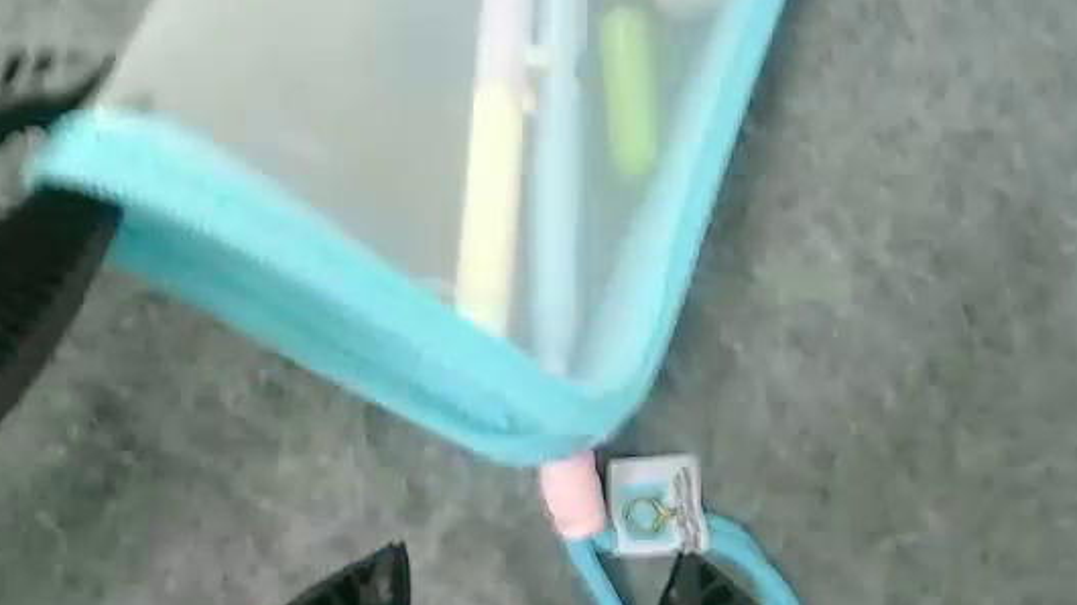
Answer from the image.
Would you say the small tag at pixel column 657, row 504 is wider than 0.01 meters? Yep
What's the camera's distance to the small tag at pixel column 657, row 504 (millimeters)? 276 millimeters
